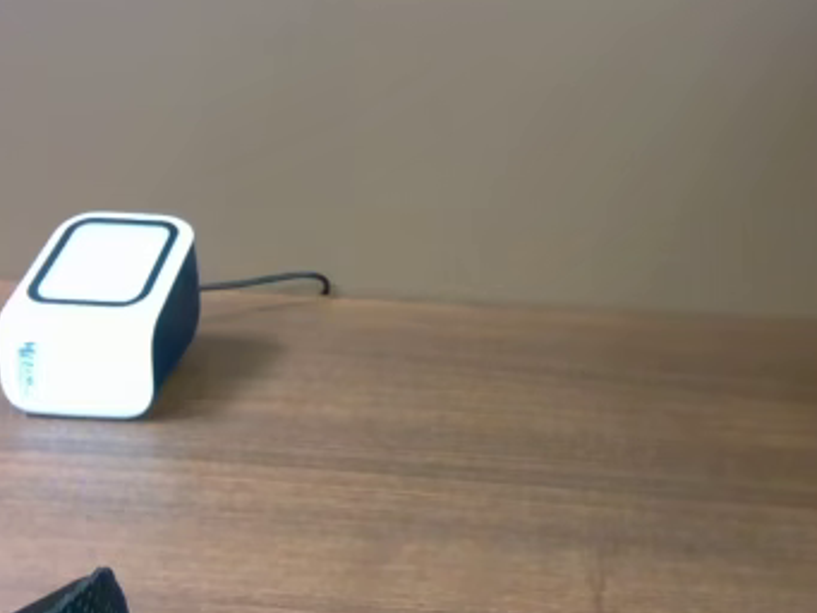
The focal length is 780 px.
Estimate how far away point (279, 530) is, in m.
0.378
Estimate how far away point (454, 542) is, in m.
0.378
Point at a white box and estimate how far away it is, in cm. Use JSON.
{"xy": [101, 314], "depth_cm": 44.3}
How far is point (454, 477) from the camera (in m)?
0.425
